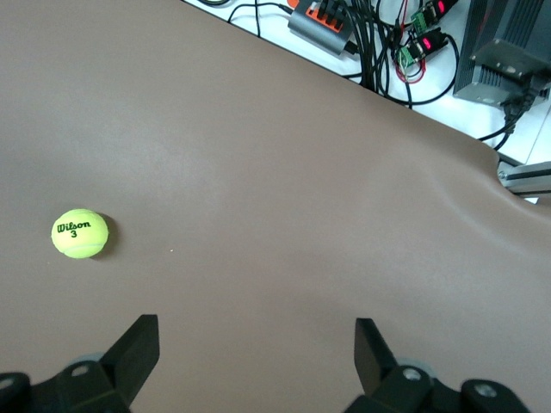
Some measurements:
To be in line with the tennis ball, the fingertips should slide 25.4 centimeters to the left.
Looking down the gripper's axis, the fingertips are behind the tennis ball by 27.7 centimeters.
